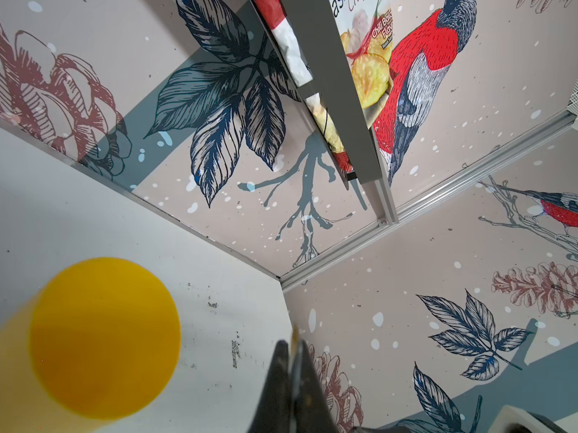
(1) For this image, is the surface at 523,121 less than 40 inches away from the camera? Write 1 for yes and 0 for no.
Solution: 1
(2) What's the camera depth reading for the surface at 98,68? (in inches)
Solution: 12.7
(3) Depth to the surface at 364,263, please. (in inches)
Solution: 30.7
